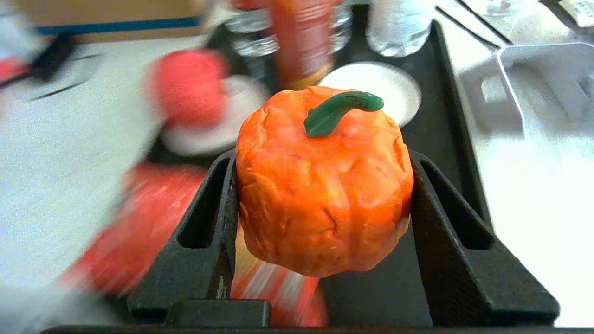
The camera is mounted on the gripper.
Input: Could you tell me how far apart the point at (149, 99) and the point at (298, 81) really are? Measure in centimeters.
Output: 20.1 centimetres
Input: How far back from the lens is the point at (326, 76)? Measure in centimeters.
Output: 33.6 centimetres
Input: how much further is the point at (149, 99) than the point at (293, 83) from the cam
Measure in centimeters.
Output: 5.5 centimetres
